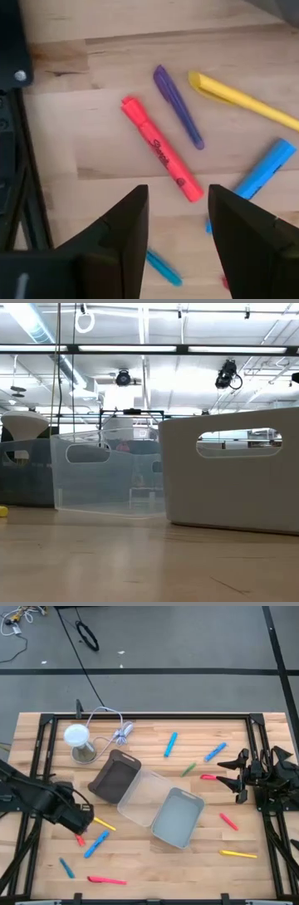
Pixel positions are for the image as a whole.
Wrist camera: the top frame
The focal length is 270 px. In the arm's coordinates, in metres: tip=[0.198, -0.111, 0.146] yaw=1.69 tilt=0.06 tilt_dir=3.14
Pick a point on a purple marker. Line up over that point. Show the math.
Purple marker: pixel (177, 105)
Spot straight below the gripper: (165, 124)
Error right in the image ≈ 0.010 m
Error up in the image ≈ 0.019 m
Image right, in the arm's axes = (cos(yaw), sin(yaw)) = (cos(1.69), sin(1.69)) = (-0.119, 0.993)
Image up, in the arm's axes = (-sin(yaw), cos(yaw)) = (-0.993, -0.119)
Move = error right × image right + error up × image up = 0.010 × (-0.119, 0.993) + 0.019 × (-0.993, -0.119) = (-0.020, 0.008) m
Goal = tip + move = (0.198, -0.111) + (-0.020, 0.008) = (0.178, -0.103) m
Distance to move = √((-0.020)² + 0.008²) = 0.022 m
Lined up to begin with (within 0.02 m)? 0.022 ≥ 0.02, so no
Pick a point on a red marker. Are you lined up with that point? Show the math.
Red marker: pixel (160, 148)
Spot straight below the gripper: (165, 124)
Error right in the image ≈ -0.006 m
Error up in the image ≈ -0.022 m
Image right, in the arm's axes = (cos(yaw), sin(yaw)) = (cos(1.69), sin(1.69)) = (-0.119, 0.993)
Image up, in the arm's axes = (-sin(yaw), cos(yaw)) = (-0.993, -0.119)
Move = error right × image right + error up × image up = -0.006 × (-0.119, 0.993) + (-0.022) × (-0.993, -0.119) = (0.023, -0.003) m
Goal = tip + move = (0.198, -0.111) + (0.023, -0.003) = (0.221, -0.114) m
Distance to move = √(0.023² + (-0.003)²) = 0.023 m
Lined up (within 0.02 m)? 0.023 ≥ 0.02, so no
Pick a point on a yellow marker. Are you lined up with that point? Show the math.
Yellow marker: pixel (252, 103)
Spot straight below the gripper: (165, 124)
Error right in the image ≈ 0.081 m
Error up in the image ≈ 0.022 m
Image right, in the arm's axes = (cos(yaw), sin(yaw)) = (cos(1.69), sin(1.69)) = (-0.119, 0.993)
Image up, in the arm's axes = (-sin(yaw), cos(yaw)) = (-0.993, -0.119)
Move = error right × image right + error up × image up = 0.081 × (-0.119, 0.993) + 0.022 × (-0.993, -0.119) = (-0.031, 0.078) m
Goal = tip + move = (0.198, -0.111) + (-0.031, 0.078) = (0.167, -0.033) m
Distance to move = √((-0.031)² + 0.078²) = 0.084 m
Lined up (within 0.02 m)? 0.084 ≥ 0.02, so no
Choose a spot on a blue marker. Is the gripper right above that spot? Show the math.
Blue marker: pixel (258, 173)
Spot straight below the gripper: (165, 124)
Error right in the image ≈ 0.089 m
Error up in the image ≈ -0.044 m
Image right, in the arm's axes = (cos(yaw), sin(yaw)) = (cos(1.69), sin(1.69)) = (-0.119, 0.993)
Image up, in the arm's axes = (-sin(yaw), cos(yaw)) = (-0.993, -0.119)
Move = error right × image right + error up × image up = 0.089 × (-0.119, 0.993) + (-0.044) × (-0.993, -0.119) = (0.033, 0.094) m
Goal = tip + move = (0.198, -0.111) + (0.033, 0.094) = (0.231, -0.017) m
Distance to move = √(0.033² + 0.094²) = 0.100 m
Lined up (within 0.02 m)? 0.100 ≥ 0.02, so no
